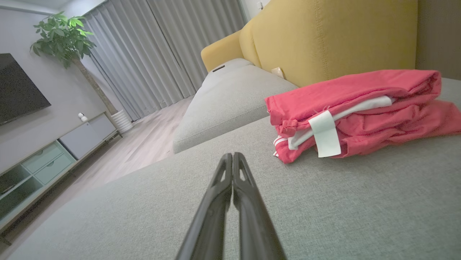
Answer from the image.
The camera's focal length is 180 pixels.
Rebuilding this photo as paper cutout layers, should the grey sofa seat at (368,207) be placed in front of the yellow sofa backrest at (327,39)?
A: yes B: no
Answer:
A
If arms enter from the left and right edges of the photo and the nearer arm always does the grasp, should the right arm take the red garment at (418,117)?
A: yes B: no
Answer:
A
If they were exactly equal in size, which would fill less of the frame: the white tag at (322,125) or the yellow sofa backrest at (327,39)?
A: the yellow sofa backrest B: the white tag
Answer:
A
